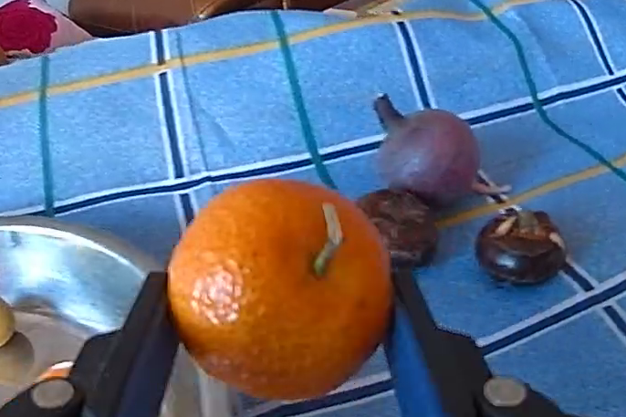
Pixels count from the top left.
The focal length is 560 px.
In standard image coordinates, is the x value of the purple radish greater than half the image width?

yes

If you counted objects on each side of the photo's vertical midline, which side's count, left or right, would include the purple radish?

right

